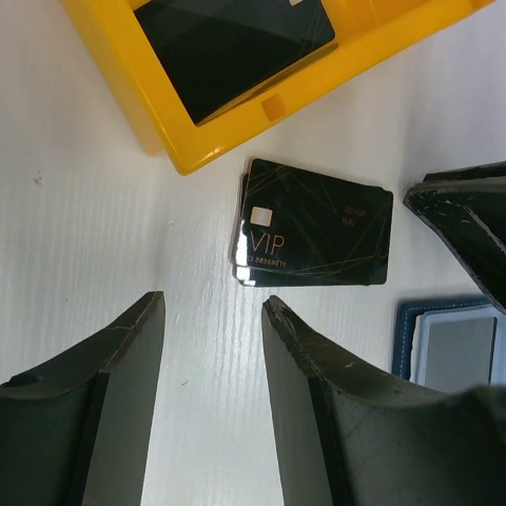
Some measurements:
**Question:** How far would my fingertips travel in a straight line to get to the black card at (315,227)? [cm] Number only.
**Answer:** 9.5

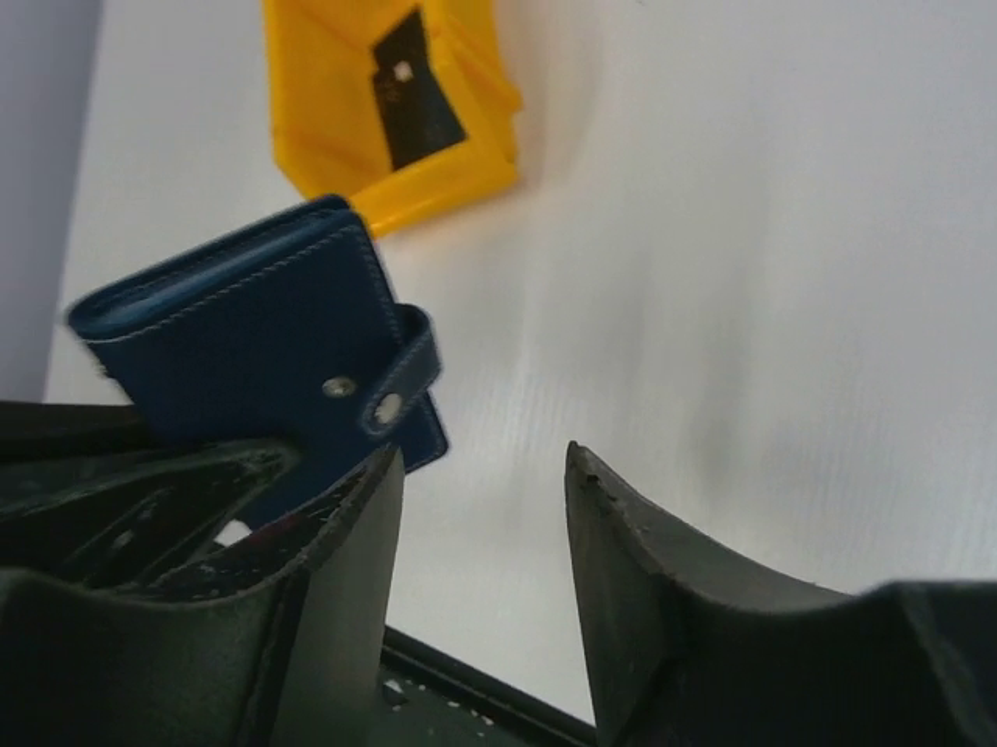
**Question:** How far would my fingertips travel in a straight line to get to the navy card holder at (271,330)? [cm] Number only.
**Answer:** 6.6

